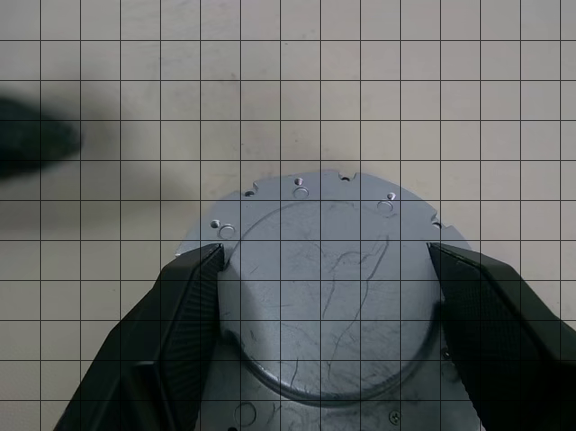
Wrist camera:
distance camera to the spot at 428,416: 0.08 meters
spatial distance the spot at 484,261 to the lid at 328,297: 0.04 meters
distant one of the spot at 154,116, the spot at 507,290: The spot at 154,116
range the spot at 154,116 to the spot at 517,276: 0.16 meters
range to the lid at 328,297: 0.09 meters
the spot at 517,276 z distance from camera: 0.07 meters
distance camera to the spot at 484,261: 0.08 meters
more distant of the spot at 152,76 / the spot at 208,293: The spot at 152,76
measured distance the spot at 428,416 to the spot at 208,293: 0.06 meters
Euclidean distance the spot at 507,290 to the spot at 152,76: 0.19 meters
